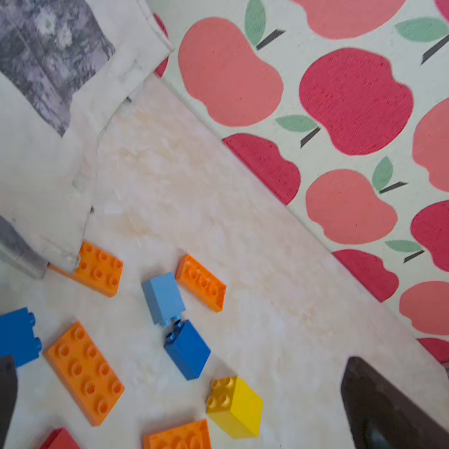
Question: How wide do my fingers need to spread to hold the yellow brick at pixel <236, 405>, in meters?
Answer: About 0.05m.

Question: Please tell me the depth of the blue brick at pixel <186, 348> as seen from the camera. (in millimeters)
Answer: Close to 318mm.

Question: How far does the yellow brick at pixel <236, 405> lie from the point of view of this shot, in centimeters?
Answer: It's about 31cm away.

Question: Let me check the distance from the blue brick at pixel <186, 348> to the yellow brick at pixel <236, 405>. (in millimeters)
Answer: Around 63mm, point to point.

